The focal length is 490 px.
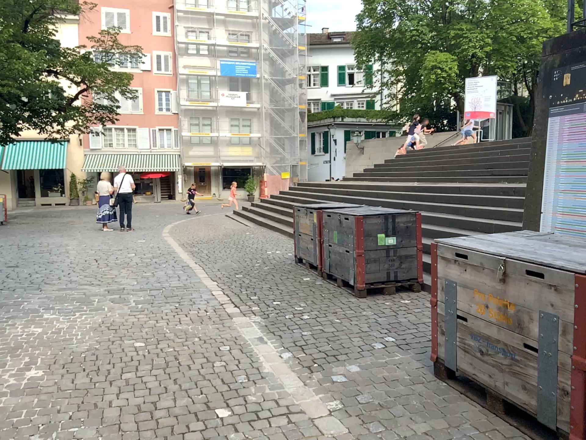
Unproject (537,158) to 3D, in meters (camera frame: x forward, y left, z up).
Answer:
(3.75, -1.92, 0.48)

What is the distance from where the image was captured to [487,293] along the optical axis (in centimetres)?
280

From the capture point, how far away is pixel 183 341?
438cm

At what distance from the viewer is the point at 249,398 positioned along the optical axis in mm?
3229

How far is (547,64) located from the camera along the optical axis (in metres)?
3.60

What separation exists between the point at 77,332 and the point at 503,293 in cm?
376

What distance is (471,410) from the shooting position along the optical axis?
2982mm

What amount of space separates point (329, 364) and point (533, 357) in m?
1.63

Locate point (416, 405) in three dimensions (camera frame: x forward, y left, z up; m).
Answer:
(3.06, -0.81, -1.16)

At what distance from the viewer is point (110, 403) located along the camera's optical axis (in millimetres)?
3131

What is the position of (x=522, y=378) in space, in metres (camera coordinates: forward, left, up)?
(2.59, -1.24, -0.84)

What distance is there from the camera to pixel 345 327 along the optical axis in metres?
4.64

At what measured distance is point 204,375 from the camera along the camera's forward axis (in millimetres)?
3613

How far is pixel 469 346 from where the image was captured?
9.78 feet

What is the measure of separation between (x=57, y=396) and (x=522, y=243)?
3.13 metres
